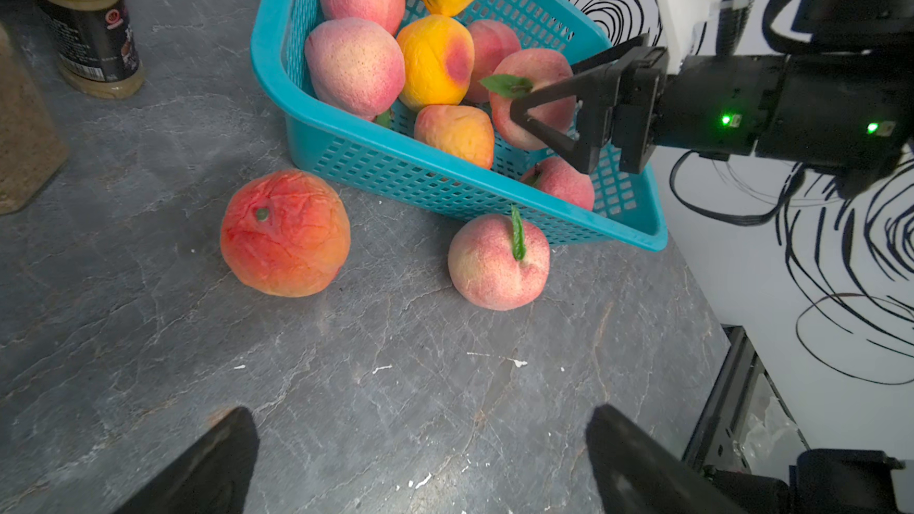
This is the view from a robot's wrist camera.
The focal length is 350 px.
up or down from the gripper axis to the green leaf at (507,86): Up
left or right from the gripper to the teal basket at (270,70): Left
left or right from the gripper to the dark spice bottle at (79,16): Left
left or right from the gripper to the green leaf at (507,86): Right
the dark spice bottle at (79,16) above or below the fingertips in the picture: Above
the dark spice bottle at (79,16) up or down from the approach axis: Up
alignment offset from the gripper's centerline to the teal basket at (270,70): 7 cm left, 7 cm up
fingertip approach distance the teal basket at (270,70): 11 cm
